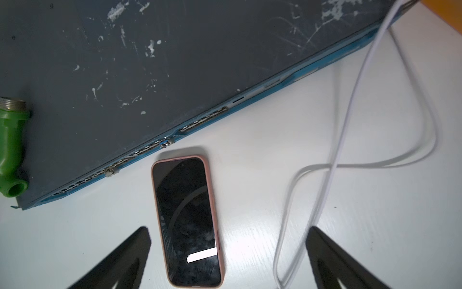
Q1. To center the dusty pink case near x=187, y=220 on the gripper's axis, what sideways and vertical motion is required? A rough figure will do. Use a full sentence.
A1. The in-plane displacement from the gripper axis to the dusty pink case near x=187, y=220 amounts to 50 mm left and 81 mm down.

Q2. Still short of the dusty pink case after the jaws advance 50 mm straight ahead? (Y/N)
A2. Y

